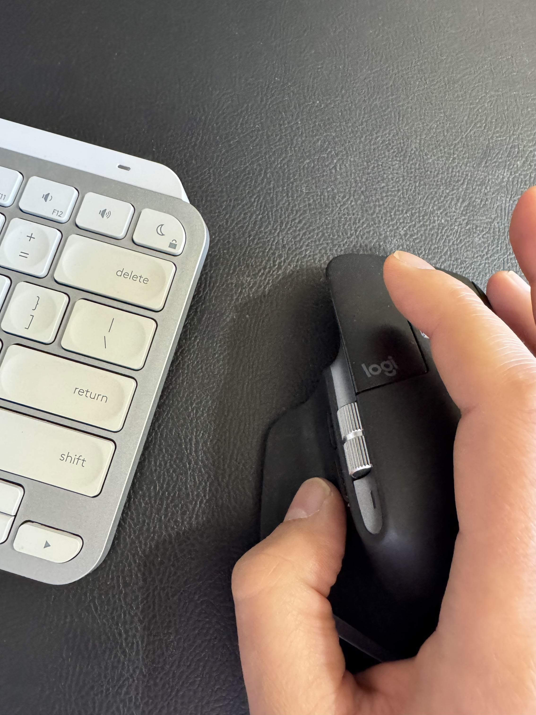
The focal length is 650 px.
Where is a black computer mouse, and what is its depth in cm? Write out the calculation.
Location: (375, 463)
Edges: (358, 255), (389, 658)
Apparent size = sqrt((389 - 358)^2 + (658 - 255)^2) = 404 px
Physical size: about 10.6 cm
Distance = focal length * physical size / apparent size = 650 * 10.6 / 404 = 17.1 cm
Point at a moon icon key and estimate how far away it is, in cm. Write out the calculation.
Location: (160, 232)
Edges: (138, 221), (184, 244)
Apparent size = sqrt((184 - 138)^2 + (244 - 221)^2) = 51 px
Physical size: about 1.5 cm
Distance = focal length * physical size / apparent size = 650 * 1.5 / 51 = 19.1 cm
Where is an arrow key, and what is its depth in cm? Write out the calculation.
Location: (46, 542)
Edges: (16, 536), (79, 550)
Apparent size = sqrt((79 - 16)^2 + (550 - 536)^2) = 65 px
Physical size: about 1.6 cm
Distance = focal length * physical size / apparent size = 650 * 1.6 / 65 = 16.0 cm
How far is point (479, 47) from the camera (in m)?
0.23
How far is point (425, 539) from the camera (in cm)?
15.5
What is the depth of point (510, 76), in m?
0.23
